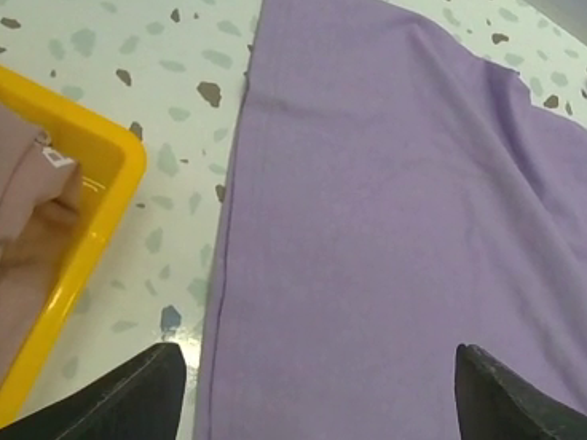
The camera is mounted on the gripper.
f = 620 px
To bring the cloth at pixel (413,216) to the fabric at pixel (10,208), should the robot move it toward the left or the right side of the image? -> left
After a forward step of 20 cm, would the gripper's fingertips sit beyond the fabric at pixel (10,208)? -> Yes.
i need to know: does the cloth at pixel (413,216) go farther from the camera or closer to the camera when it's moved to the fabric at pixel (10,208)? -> closer
